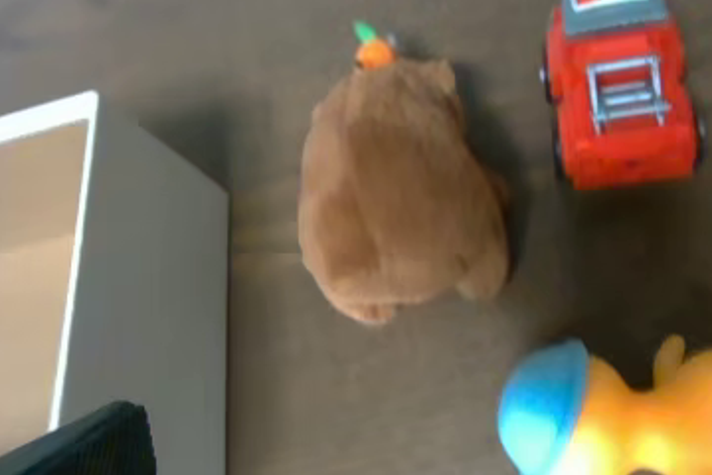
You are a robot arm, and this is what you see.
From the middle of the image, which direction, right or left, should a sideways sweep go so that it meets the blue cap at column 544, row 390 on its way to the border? right
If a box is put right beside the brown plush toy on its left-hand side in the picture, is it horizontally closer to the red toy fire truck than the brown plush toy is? no
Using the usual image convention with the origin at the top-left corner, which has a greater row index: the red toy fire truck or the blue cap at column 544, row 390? the blue cap
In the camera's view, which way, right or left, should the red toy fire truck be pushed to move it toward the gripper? left
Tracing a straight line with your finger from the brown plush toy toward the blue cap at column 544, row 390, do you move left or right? right
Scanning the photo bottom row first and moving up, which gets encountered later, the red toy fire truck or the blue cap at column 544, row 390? the red toy fire truck
